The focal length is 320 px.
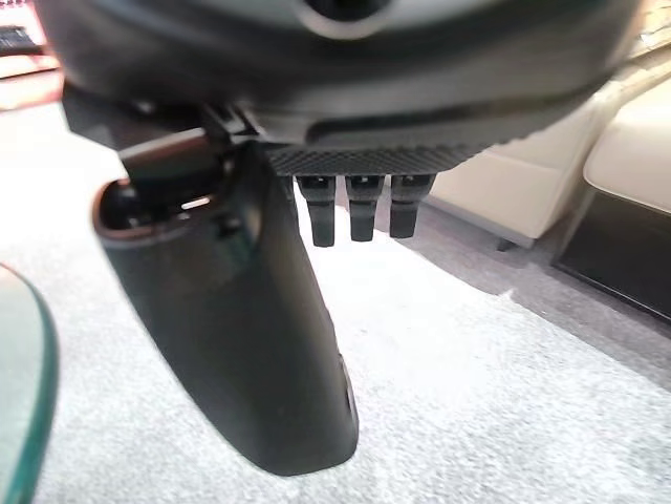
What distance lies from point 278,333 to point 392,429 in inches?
17.69

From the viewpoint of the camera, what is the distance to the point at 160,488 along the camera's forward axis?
40.5 centimetres

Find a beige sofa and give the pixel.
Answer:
[586, 159]

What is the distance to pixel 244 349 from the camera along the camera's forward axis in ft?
0.206

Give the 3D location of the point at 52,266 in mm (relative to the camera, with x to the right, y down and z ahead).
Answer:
(-719, 14, 801)

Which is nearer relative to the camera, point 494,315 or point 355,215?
point 355,215

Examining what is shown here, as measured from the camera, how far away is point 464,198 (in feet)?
2.341

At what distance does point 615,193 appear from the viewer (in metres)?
0.508

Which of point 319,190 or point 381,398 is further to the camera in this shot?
point 381,398

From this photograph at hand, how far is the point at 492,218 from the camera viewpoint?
69.1cm

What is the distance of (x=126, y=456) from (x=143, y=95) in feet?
1.821

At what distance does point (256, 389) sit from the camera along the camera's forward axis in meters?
0.069

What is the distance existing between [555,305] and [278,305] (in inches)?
28.17

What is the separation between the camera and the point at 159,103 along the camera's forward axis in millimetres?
50

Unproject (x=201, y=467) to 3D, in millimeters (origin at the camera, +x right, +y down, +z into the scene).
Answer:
(-178, 276, 420)

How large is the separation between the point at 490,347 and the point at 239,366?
1.888 ft

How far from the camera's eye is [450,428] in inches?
17.40

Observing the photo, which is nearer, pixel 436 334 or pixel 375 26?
pixel 375 26
